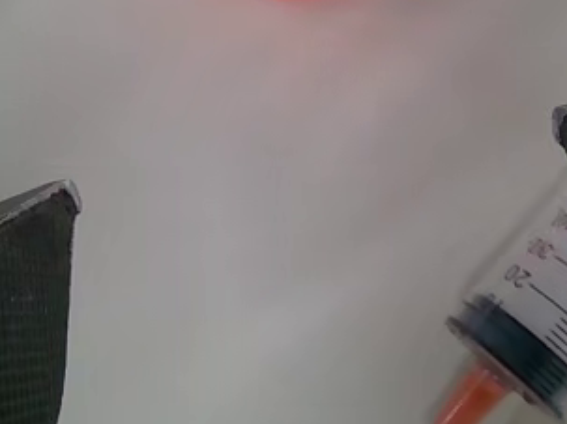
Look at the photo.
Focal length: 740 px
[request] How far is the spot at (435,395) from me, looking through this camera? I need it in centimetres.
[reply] about 18.9 centimeters
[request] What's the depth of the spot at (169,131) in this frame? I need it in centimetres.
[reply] about 22.0 centimeters
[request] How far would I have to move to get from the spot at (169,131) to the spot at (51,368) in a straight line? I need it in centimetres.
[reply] about 14.0 centimeters
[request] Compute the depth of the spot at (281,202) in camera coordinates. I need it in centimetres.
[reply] about 20.9 centimeters
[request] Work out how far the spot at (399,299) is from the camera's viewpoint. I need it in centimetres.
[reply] about 19.6 centimeters
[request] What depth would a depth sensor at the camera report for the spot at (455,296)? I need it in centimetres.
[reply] about 19.3 centimeters
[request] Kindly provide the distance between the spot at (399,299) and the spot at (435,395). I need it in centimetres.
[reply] about 2.5 centimeters
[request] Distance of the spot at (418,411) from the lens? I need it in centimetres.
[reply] about 18.9 centimeters
